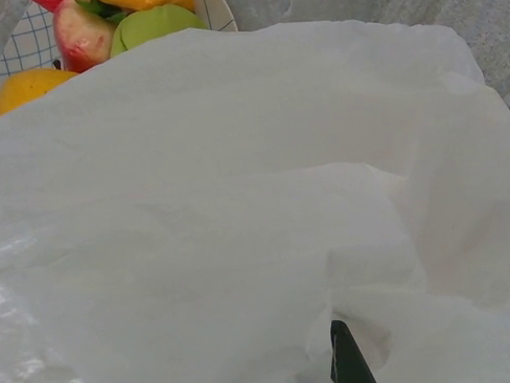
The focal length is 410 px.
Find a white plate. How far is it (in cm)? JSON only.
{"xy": [31, 47], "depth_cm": 37.2}
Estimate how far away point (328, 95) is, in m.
0.20
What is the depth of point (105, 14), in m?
0.31
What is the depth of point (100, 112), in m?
0.18
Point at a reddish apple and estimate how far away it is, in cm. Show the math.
Pixel: (85, 36)
Endpoints: (56, 40), (112, 23)
Size in the image = √((112 − 56)² + (40 − 23)²) = 59 px
Real size ≈ 4.3 cm
Distance from the camera = focal length × real size ÷ size in the image = 410 × 4.3 ÷ 59 = 29.9 cm
